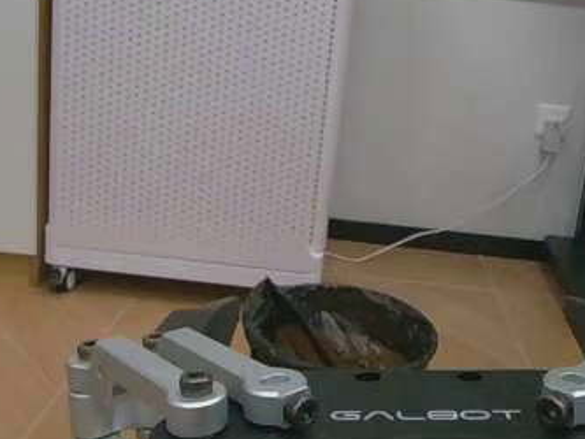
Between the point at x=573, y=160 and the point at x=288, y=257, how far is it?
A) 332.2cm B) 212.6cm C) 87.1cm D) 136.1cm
C)

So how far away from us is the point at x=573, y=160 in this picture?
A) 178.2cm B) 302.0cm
A)

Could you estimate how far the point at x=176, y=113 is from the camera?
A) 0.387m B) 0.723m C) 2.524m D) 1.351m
D)

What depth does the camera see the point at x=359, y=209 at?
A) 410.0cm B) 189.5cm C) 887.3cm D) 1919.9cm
B)

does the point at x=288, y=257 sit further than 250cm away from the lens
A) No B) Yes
A)

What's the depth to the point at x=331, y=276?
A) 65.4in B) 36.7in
A)

